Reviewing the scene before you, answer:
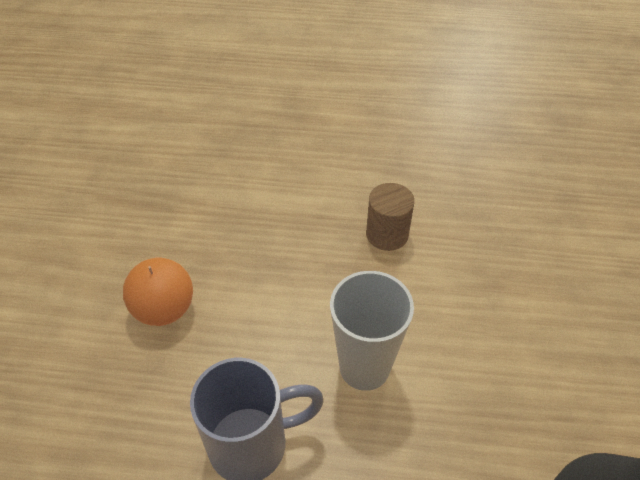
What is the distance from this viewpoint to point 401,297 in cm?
55.4

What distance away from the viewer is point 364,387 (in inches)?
23.71

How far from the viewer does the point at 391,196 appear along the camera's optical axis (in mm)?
683

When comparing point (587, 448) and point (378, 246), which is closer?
point (587, 448)

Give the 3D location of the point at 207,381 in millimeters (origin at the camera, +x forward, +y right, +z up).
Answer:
(521, -91, -115)

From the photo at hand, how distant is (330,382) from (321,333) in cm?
5.4

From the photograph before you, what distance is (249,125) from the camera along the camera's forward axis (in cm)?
84.1

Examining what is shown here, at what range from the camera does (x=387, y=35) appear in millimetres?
964

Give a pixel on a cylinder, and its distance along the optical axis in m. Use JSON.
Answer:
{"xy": [389, 216], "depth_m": 0.666}

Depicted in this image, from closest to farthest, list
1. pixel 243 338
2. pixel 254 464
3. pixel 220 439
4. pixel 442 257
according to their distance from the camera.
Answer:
1. pixel 220 439
2. pixel 254 464
3. pixel 243 338
4. pixel 442 257

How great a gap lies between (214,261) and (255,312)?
0.08 meters

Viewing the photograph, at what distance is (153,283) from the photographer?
0.61 m

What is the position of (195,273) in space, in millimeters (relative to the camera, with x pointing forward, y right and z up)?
(694, -135, -36)

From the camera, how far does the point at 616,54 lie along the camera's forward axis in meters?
0.93

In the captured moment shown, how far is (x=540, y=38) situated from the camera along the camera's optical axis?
3.146 ft

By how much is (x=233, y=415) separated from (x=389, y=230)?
9.80 inches

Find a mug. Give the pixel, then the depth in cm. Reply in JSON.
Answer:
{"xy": [240, 412], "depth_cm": 59.2}

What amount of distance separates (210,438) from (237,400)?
93 mm

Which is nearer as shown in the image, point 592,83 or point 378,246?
point 378,246
